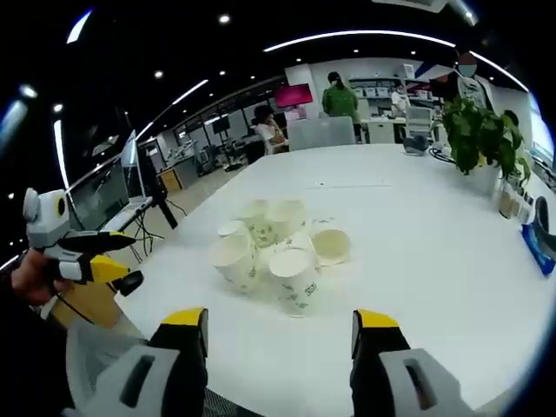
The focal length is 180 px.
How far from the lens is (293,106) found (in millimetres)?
2630

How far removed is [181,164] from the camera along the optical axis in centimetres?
409.8

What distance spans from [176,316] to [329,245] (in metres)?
0.245

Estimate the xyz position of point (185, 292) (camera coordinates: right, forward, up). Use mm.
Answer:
(-199, 331, -146)

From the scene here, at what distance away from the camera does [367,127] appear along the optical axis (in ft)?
7.461

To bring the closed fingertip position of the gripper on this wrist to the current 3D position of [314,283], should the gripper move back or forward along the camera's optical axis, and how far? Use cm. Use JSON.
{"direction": "forward", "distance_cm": 9.9}

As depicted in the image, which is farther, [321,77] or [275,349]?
[321,77]

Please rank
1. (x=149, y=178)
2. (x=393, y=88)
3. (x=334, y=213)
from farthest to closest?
(x=393, y=88), (x=149, y=178), (x=334, y=213)

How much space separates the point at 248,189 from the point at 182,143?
18.793 ft

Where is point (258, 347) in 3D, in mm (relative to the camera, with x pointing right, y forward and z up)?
(-29, 210, -171)

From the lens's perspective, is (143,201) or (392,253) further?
(143,201)

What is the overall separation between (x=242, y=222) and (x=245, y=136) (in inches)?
193.41

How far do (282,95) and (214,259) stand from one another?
306.3 cm

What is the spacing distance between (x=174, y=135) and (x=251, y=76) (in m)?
3.140

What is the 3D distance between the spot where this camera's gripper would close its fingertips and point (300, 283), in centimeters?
8.7

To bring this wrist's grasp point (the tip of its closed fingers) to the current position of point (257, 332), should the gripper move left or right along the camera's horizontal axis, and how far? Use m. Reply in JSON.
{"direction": "left", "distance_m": 0.043}

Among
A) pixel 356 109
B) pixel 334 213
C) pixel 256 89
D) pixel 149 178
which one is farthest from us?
pixel 256 89

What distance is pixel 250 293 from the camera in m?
0.297

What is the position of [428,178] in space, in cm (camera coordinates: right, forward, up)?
(50.5, 44.8, 15.3)

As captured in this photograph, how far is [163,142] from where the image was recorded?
4.588m

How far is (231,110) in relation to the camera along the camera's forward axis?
4779mm

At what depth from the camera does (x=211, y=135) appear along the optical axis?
4.934m

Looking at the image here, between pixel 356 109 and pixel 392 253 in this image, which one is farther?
pixel 356 109

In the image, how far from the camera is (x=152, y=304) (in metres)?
0.315

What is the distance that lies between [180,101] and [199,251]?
5.211m

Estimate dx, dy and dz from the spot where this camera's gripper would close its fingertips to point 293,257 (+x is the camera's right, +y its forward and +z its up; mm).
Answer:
(7, 101, 12)

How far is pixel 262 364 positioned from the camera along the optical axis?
186 mm
